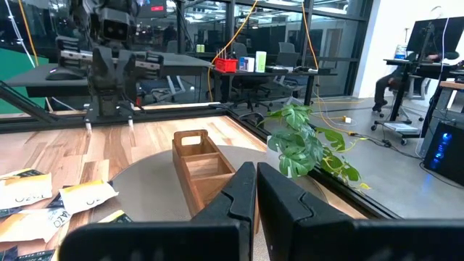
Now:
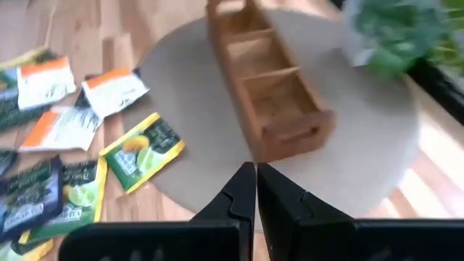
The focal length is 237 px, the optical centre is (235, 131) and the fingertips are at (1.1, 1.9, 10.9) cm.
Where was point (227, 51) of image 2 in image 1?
[185, 163]
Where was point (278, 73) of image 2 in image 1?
[220, 175]
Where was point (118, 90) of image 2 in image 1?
[91, 193]
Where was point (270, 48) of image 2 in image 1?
[218, 165]
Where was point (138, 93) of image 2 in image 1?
[109, 196]
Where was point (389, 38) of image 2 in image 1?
[289, 151]
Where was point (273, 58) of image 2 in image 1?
[220, 171]
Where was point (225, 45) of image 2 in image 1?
[184, 161]
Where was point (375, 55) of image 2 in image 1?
[284, 161]
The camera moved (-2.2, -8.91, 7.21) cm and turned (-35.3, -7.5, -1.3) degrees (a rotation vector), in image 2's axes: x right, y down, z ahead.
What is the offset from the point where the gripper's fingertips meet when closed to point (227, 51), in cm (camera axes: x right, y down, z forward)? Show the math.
Same point in image 1: (185, 163)
Lens distortion: small
With the camera's turn undone = (185, 163) rotated by (35.3, 7.5, 1.3) degrees = (215, 7)
Parallax in y = 7 − 51 = -44 px
Pixels from centre = 7 − 131 = -124 px
Depth = (focal length × move down − pixels from centre × move ahead) ÷ parallax = (237 × (-8.91) − (-124) × 7.21) ÷ (-44) = (-2111.67 − (-894.04)) ÷ (-44) = -1217.63 ÷ (-44) = 27.7 cm
Right of the camera ≈ -1.0 cm
Down from the camera ≈ -9.5 cm
Offset = (right, down, depth) − fingertips = (-1.0, -9.5, 27.7) − (1.1, 1.9, 10.9) = (-2.1, -11.4, 16.8) cm
Is that point where the fingertips would close? no
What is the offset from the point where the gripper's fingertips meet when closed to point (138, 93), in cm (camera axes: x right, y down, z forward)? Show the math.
Same point in image 1: (109, 196)
Lens distortion: small
With the camera's turn undone = (109, 196) rotated by (35.3, 7.5, 1.3) degrees = (144, 43)
Parallax in y = 43 − 93 = -50 px
Pixels from centre = 43 − 131 = -88 px
Depth = (focal length × move down − pixels from centre × move ahead) ÷ parallax = (237 × (-8.91) − (-88) × 7.21) ÷ (-50) = (-2111.67 − (-634.48)) ÷ (-50) = -1477.19 ÷ (-50) = 29.5 cm
Right of the camera = (x − centre x) × depth ÷ focal length = (138 − 235) × 29.5 ÷ 237 = -12.1 cm
Down from the camera = (y − centre y) × depth ÷ focal length = (93 − 131) × 29.5 ÷ 237 = -4.7 cm
Offset = (right, down, depth) − fingertips = (-12.1, -4.7, 29.5) − (1.1, 1.9, 10.9) = (-13.2, -6.6, 18.6) cm
Is that point where the fingertips would close? no
